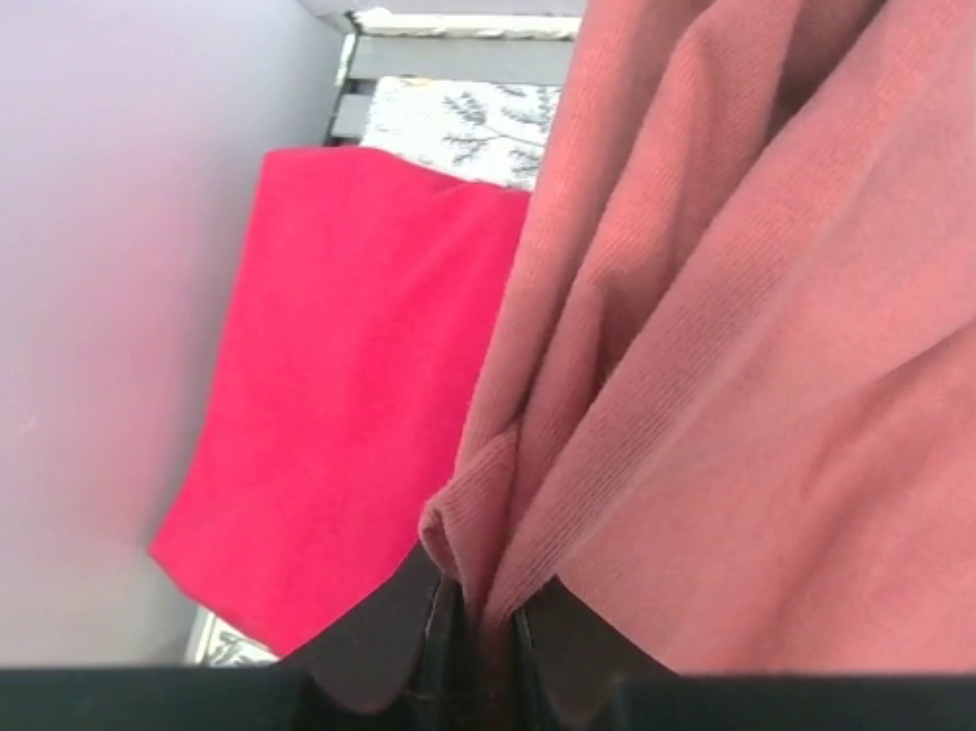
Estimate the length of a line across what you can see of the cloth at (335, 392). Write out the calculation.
Physical span ≈ 19.9 cm
Opposite edges: (262, 640), (403, 162)
Span in the image = √((403 − 262)² + (640 − 162)²) = 498 px
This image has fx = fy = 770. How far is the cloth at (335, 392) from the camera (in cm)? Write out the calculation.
Depth = focal length × physical span / span in the image = 770 × 19.9 / 498 = 30.8 cm
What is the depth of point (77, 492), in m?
0.315
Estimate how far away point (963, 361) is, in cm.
19.7
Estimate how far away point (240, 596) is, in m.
0.317
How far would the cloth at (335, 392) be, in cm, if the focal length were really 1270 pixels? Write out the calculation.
Depth = focal length × physical span / span in the image = 1270 × 19.9 / 498 = 50.7 cm
